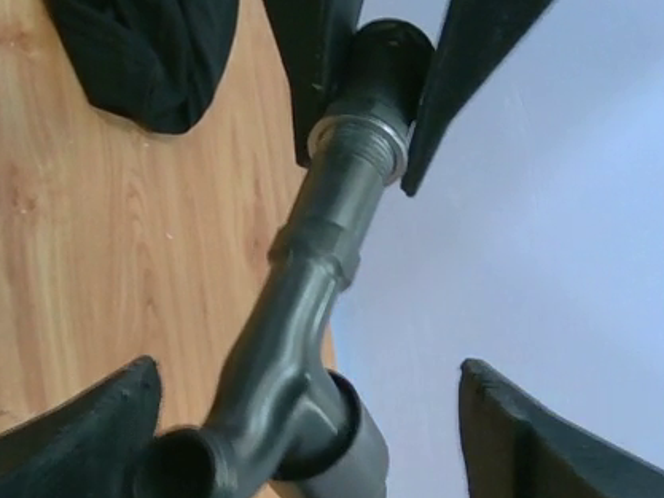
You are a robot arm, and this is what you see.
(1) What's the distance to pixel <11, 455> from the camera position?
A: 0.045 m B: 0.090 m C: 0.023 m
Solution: B
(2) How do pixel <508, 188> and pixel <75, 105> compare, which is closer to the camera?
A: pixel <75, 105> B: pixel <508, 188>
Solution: A
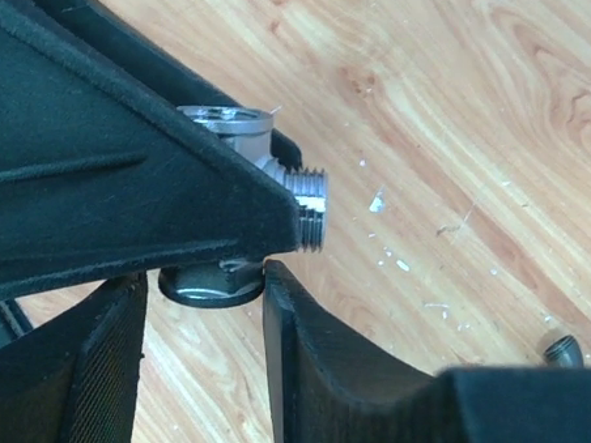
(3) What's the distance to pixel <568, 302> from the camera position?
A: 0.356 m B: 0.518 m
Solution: A
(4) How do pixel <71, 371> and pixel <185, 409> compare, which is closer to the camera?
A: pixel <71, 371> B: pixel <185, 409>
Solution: A
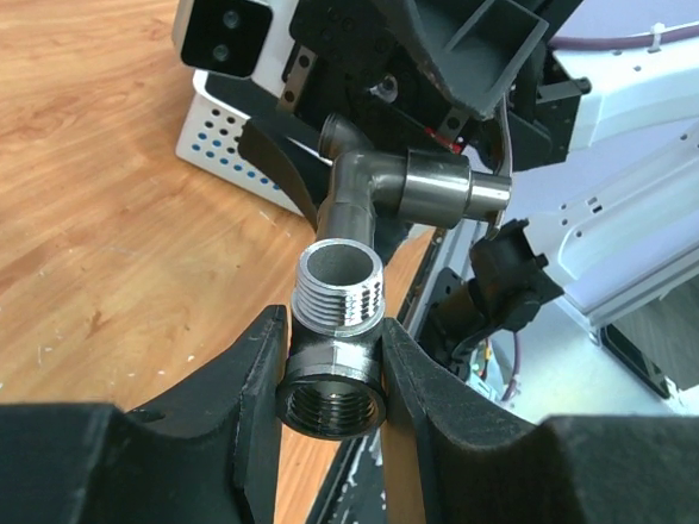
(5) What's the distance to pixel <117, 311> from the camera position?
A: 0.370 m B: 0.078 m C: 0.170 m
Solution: A
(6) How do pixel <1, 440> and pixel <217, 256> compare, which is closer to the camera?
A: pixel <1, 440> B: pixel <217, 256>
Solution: A
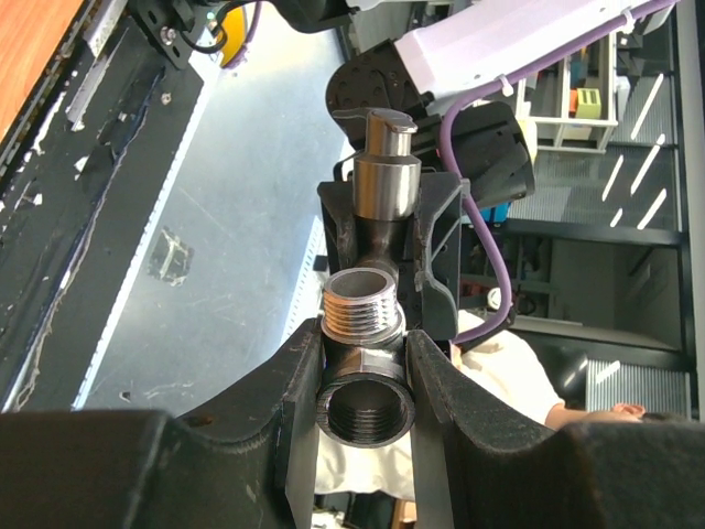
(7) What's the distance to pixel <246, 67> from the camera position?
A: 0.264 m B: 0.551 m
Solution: B
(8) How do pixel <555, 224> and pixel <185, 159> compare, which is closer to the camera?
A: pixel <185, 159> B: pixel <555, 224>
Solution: A
